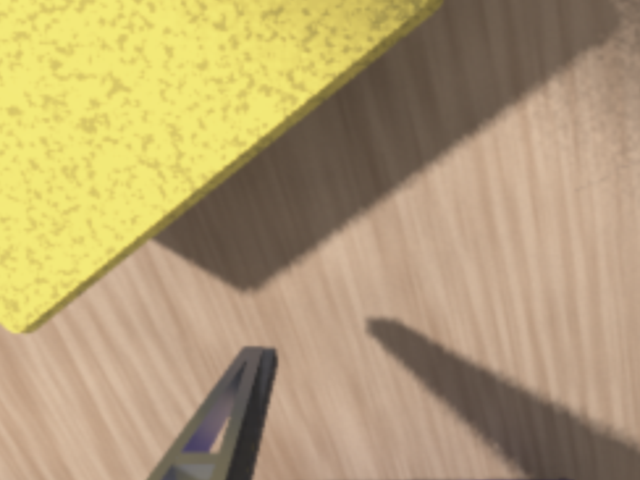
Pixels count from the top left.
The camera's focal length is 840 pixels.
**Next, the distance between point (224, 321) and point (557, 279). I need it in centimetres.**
About 7.0 cm apart.

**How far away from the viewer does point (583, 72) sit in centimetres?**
About 13.9 cm from the camera.

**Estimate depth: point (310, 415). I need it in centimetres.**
Looks like 19.9 cm.

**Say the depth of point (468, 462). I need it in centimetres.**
Estimated at 20.3 cm.

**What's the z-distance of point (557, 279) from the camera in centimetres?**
Point (557, 279) sits about 16.6 cm away.

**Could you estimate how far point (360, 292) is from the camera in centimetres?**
Its depth is about 17.5 cm.

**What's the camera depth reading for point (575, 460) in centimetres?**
Roughly 19.8 cm from the viewpoint.

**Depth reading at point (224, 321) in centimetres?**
I'd say 18.5 cm.

